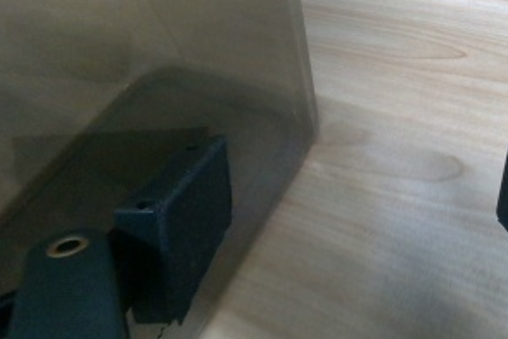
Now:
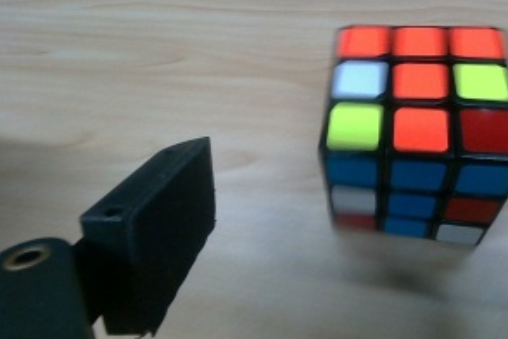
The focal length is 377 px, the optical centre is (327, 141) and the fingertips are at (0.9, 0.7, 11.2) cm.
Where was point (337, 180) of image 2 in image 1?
out of view
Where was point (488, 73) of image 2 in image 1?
out of view
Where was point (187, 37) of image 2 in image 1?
[466, 27]
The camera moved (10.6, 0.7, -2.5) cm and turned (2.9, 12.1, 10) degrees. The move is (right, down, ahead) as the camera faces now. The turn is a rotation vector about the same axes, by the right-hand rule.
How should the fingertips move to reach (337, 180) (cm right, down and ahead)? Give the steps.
Match in image 1: out of view, so can't triangulate
Estimated depth ≈ 12.0 cm
Right of the camera = (x - centre x) * depth / focal length = (337 - 327) * 12.0 / 377 = 0.3 cm
Down from the camera = (y - centre y) * depth / focal length = (180 - 141) * 12.0 / 377 = 1.2 cm
Offset = (right, down, depth) - fingertips = (0.3, 1.2, 12.0) - (0.9, 0.7, 11.2) = (-0.6, 0.5, 0.8) cm
Between the fingers? maybe
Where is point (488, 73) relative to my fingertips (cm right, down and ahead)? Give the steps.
Match in image 1: out of view, so can't triangulate
Estimated depth ≈ 11.8 cm
Right of the camera = (x - centre x) * depth / focal length = (488 - 327) * 11.8 / 377 = 5.0 cm
Down from the camera = (y - centre y) * depth / focal length = (73 - 141) * 11.8 / 377 = -2.1 cm
Offset = (right, down, depth) - fingertips = (5.0, -2.1, 11.8) - (0.9, 0.7, 11.2) = (4.1, -2.8, 0.6) cm
Between the fingers? no
